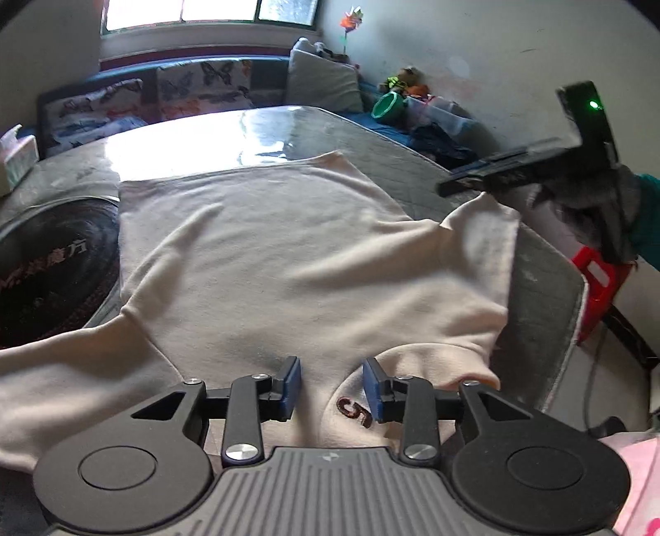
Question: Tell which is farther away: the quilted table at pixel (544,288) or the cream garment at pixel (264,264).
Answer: the quilted table

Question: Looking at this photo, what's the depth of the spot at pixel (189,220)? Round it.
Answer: around 25 centimeters

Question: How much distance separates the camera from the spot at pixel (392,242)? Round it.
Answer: around 26 centimeters

